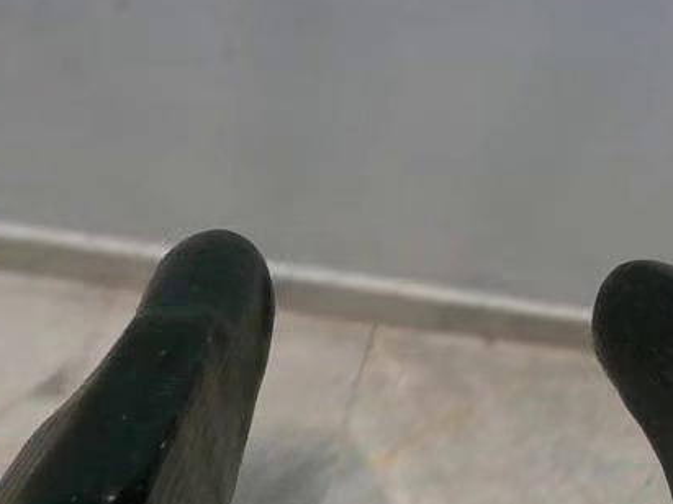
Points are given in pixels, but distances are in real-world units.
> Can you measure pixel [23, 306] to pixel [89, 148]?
roughly 27.9 cm
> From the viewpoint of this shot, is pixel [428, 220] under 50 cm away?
no
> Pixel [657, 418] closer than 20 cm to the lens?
yes
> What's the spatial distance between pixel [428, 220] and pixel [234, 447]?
roughly 77.0 cm
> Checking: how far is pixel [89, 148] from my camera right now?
roughly 82.0 cm
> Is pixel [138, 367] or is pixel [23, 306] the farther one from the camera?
pixel [23, 306]
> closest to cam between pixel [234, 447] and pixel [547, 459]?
pixel [234, 447]
